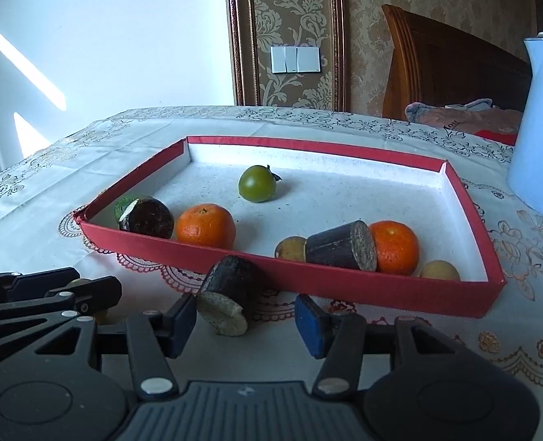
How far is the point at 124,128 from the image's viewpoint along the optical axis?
1.883ft

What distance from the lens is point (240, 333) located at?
0.162 metres

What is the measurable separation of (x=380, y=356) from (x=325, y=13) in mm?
1068

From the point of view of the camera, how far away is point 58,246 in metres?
0.235

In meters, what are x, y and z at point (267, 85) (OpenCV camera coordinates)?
(-0.006, -0.440, 0.917)

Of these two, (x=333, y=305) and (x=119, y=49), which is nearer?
(x=333, y=305)

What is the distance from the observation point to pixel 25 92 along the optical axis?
67.1 cm

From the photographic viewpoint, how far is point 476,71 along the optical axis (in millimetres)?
1163

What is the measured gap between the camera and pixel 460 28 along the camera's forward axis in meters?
1.121

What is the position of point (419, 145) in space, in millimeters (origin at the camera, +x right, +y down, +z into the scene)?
(240, -120, 433)

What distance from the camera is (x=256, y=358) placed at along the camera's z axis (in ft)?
0.502

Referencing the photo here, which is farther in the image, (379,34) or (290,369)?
(379,34)

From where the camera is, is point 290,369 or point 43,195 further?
point 43,195

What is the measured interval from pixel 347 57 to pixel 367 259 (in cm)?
103.9

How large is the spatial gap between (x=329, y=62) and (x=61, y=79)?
90.8 centimetres

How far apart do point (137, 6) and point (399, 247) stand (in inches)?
38.33

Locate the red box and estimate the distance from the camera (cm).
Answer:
(335, 287), 17.6 cm

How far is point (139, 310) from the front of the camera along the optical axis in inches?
7.01
